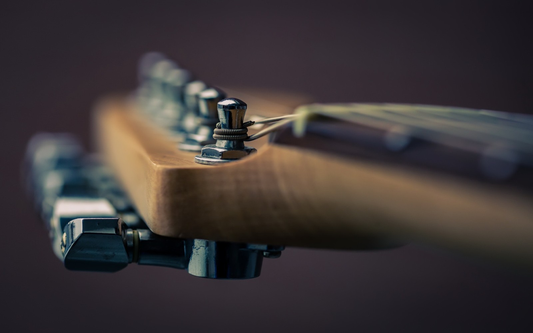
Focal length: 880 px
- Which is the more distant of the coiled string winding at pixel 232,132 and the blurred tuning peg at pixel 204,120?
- The more distant is the blurred tuning peg.
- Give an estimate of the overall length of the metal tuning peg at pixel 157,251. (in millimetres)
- 40 millimetres, roughly.
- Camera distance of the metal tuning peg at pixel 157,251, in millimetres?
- It's about 164 millimetres away.
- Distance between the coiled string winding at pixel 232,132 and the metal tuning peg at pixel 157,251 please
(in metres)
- I get 0.03 metres.
